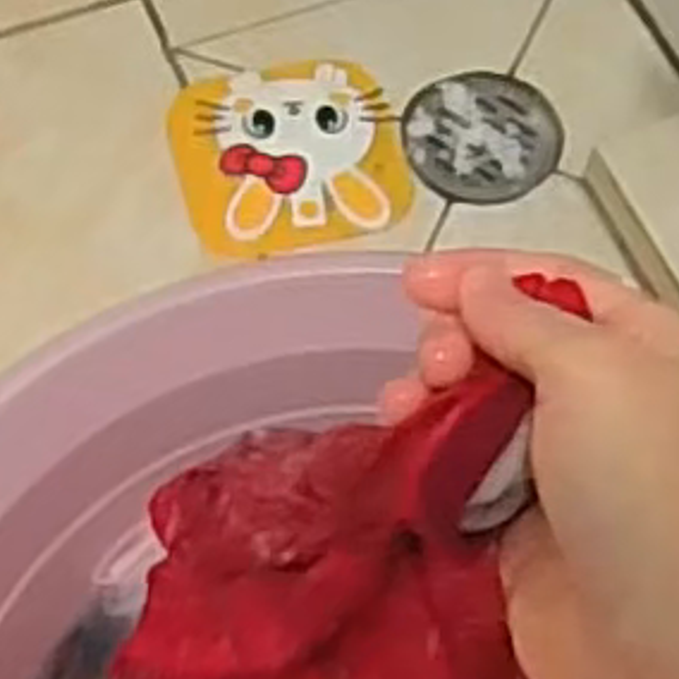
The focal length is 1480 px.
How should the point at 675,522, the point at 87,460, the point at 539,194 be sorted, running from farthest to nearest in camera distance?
the point at 539,194, the point at 87,460, the point at 675,522

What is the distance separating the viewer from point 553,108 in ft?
3.22

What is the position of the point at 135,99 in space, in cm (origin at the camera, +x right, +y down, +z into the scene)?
(-13.5, -16.0, 98.8)

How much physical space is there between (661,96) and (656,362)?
708mm

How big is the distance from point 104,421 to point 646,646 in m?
0.44

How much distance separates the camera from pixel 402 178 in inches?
37.63

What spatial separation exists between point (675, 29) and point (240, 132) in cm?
30.1

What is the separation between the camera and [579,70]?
39.01 inches

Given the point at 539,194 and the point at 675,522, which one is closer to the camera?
the point at 675,522

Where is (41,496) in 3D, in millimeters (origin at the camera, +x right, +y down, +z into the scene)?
(-133, 70, 681)

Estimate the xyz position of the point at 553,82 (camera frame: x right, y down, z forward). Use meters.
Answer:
(0.145, -0.174, 0.988)

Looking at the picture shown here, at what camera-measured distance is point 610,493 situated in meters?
0.29

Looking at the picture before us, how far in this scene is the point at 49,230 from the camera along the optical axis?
943 millimetres

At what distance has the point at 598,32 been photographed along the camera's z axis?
39.48 inches

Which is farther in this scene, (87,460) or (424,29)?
(424,29)

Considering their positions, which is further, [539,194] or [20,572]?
[539,194]

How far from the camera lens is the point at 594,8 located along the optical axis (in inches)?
39.89

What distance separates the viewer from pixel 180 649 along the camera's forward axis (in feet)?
2.16

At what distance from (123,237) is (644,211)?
1.068ft

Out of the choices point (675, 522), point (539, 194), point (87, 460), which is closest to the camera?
point (675, 522)

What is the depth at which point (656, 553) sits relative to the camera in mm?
282

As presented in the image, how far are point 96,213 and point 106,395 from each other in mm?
294

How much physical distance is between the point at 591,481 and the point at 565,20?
768mm
